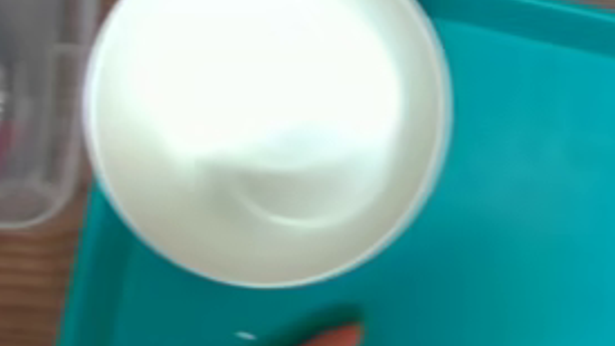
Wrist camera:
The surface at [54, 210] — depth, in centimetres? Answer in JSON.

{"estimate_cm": 29.8}

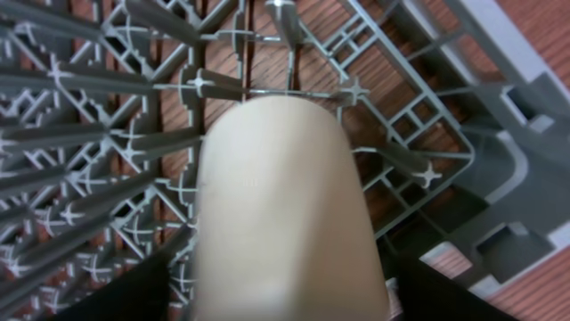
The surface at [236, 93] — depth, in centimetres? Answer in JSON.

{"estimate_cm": 18.9}

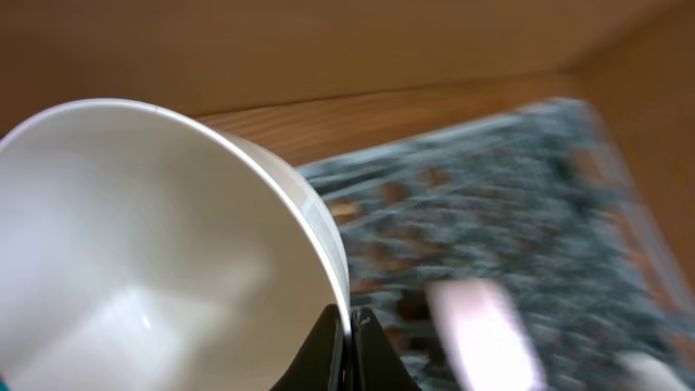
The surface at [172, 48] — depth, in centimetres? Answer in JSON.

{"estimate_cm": 24.8}

